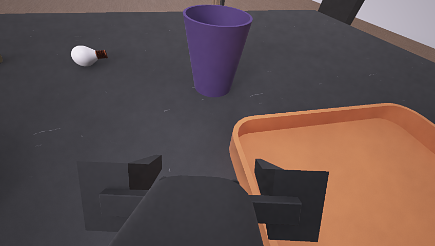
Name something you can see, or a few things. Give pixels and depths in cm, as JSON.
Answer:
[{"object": "tray", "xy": [360, 166], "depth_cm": 19.6}, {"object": "bulb", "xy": [86, 55], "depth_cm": 27.3}, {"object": "cup", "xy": [215, 45], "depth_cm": 19.8}]

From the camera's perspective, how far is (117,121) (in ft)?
0.708

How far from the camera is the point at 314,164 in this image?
0.192 m

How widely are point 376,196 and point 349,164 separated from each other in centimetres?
3.6

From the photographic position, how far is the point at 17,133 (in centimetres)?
19.2

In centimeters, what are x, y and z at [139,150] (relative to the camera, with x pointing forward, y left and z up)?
(19.1, 8.4, -2.9)

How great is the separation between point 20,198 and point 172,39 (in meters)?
0.354

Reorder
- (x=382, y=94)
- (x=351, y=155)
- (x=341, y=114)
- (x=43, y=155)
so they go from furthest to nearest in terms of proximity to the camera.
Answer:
(x=382, y=94) → (x=341, y=114) → (x=351, y=155) → (x=43, y=155)

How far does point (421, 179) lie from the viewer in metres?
0.191

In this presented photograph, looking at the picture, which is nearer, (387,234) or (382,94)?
(387,234)

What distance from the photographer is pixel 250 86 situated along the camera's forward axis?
29.1 centimetres

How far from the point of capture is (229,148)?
7.83 inches

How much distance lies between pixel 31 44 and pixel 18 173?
0.297 m

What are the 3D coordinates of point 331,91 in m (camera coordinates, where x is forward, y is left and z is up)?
(0.299, -0.193, 0.052)

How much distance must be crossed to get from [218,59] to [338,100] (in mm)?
210

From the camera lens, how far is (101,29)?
0.394 m

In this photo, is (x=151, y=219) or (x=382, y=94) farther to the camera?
(x=382, y=94)

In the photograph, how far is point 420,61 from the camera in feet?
1.379
